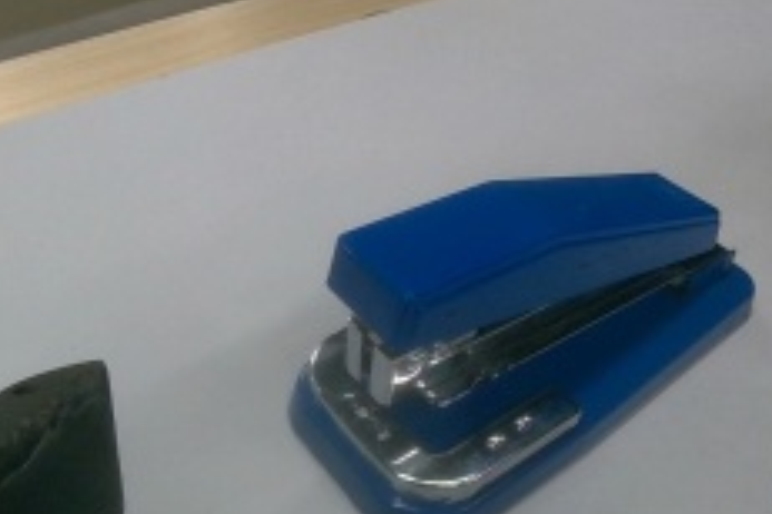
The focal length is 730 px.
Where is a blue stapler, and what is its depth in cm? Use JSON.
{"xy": [539, 292], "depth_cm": 15.1}
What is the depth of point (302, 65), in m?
0.31
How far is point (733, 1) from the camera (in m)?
0.38
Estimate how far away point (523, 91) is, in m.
0.30
